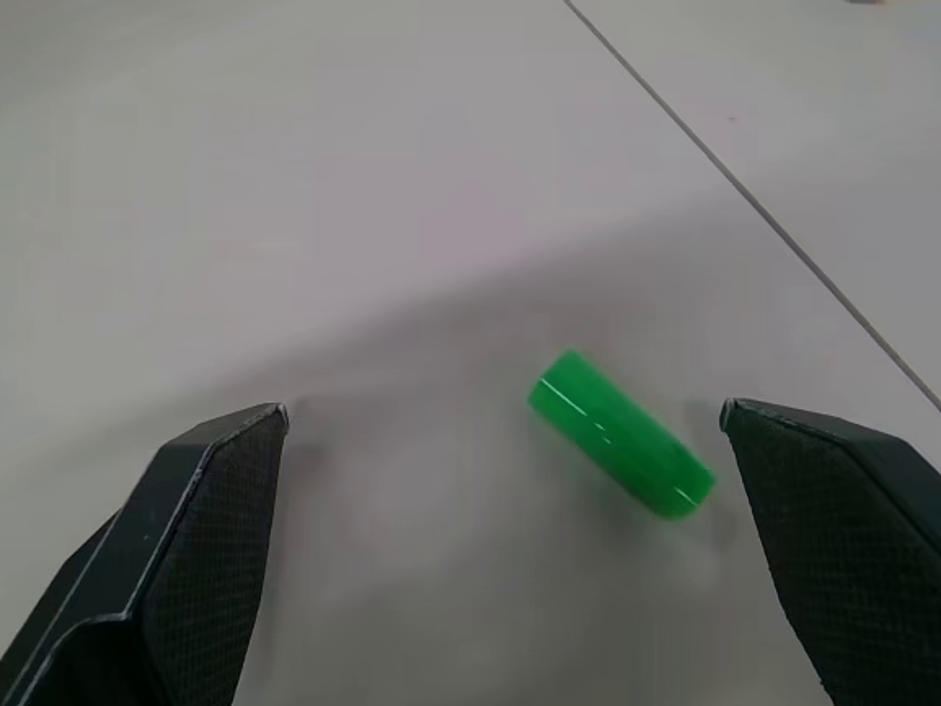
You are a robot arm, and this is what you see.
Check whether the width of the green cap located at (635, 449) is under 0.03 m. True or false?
true
